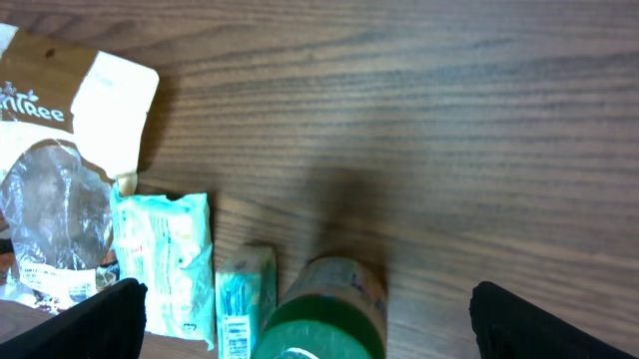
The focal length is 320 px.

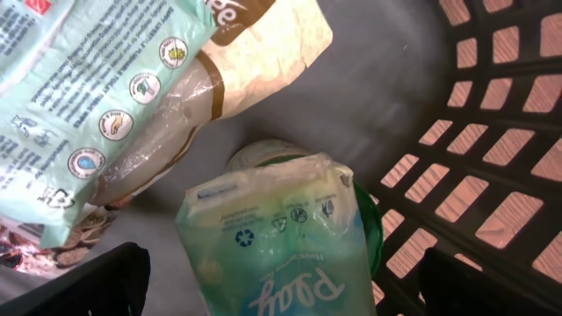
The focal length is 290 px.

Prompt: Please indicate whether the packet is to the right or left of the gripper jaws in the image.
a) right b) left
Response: b) left

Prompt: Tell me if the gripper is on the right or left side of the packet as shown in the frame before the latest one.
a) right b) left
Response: a) right

